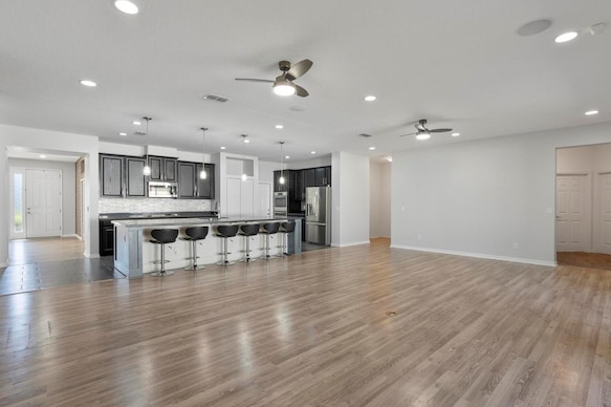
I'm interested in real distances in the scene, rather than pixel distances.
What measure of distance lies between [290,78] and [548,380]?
3537mm

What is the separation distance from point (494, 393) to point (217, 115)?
538 centimetres

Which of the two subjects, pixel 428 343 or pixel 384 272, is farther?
pixel 384 272

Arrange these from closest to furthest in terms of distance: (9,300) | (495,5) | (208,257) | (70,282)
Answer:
1. (495,5)
2. (9,300)
3. (70,282)
4. (208,257)

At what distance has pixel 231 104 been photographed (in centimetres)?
493

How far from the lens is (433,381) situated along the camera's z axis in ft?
7.50

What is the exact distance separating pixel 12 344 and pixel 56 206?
33.9ft

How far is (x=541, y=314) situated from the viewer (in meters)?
3.66

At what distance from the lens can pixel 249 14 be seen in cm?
258

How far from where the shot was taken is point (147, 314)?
3652 mm

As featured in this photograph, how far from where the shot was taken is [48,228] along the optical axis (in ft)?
36.0

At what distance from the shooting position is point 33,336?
3054mm

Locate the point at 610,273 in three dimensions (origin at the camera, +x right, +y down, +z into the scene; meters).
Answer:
(5.82, 1.33, 5.74)

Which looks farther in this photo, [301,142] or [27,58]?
[301,142]

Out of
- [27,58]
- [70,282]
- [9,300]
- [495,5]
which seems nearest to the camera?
[495,5]

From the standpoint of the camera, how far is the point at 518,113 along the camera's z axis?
208 inches

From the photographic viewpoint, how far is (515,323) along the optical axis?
3.38m

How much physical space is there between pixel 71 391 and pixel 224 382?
103 cm

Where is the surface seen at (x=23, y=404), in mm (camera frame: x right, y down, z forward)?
(-1838, 1311, 2030)

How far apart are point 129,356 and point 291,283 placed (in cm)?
268

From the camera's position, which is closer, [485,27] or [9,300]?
[485,27]

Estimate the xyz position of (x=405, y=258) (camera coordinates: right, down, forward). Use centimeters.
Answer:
(238, 132, 730)

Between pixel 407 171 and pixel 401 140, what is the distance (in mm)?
1709
